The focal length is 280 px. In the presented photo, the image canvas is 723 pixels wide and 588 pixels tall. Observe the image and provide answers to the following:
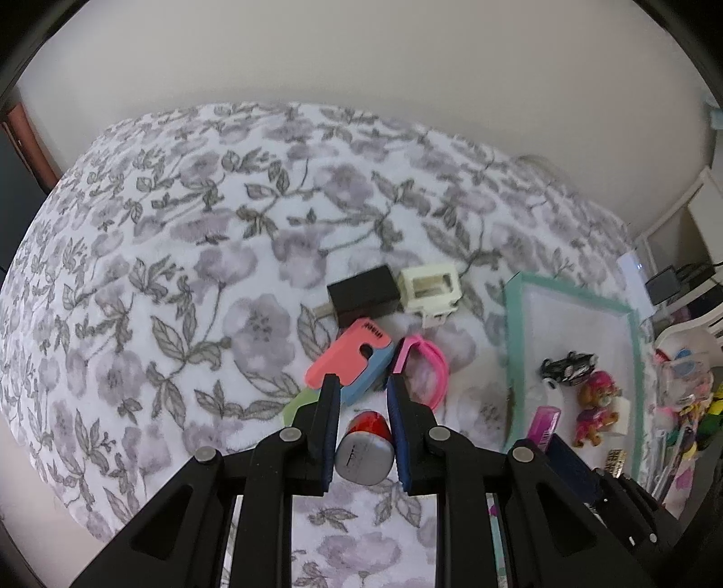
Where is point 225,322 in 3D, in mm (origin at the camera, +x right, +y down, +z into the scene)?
(-120, 10, 227)

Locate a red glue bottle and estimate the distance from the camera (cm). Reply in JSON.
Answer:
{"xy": [365, 446], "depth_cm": 8.6}

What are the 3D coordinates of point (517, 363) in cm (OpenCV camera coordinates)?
(13.9, 4.7, 21.6)

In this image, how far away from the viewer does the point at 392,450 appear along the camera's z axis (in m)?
0.085

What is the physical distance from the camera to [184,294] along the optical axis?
0.231 metres

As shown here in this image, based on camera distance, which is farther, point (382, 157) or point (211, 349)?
point (382, 157)

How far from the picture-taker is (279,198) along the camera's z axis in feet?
0.917

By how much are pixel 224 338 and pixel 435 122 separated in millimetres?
451

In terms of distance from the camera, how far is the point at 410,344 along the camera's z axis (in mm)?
216

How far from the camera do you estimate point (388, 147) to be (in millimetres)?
331

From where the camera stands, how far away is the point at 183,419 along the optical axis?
0.190 m

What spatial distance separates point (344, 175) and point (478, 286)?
197 mm

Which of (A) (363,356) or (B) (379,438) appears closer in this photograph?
(B) (379,438)

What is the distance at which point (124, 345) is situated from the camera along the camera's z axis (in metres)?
0.204

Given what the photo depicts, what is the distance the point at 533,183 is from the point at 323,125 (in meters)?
0.337

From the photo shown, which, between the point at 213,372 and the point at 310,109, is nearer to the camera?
the point at 213,372

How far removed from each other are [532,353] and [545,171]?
0.369 meters

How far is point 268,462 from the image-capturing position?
67mm
